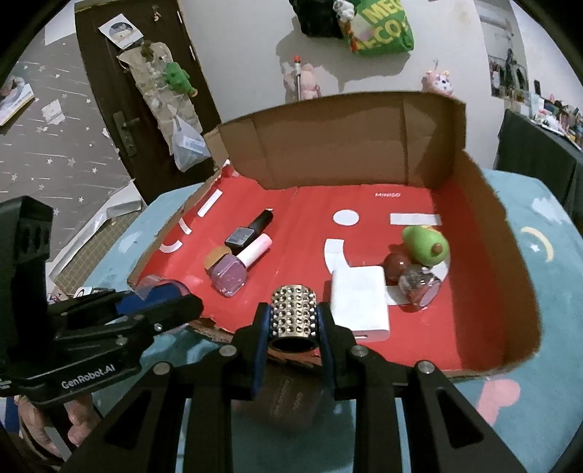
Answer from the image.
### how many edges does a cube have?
a cube has 12 edges.

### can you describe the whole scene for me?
a brown-walled box with a red floor sits on a light blue surface, holding a white block and several small rounded objects in green, brown, pink and purple. a camera and black tripod-like legs with a shiny metal piece on top stand in front of it. behind are a pale wall, a dark door-like panel and some cluttered shelves or counters.

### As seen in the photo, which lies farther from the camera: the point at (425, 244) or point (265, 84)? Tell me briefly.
My answer is point (265, 84).

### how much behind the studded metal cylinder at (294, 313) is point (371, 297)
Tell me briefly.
Around 5.2 centimetres, I think.

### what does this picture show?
a camera and black tripod-like legs in front of an open box with a red floor and a few colorful objects inside.

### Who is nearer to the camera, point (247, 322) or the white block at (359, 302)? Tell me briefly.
I'd say the white block at (359, 302).

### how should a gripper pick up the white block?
grip opposite sides, gently

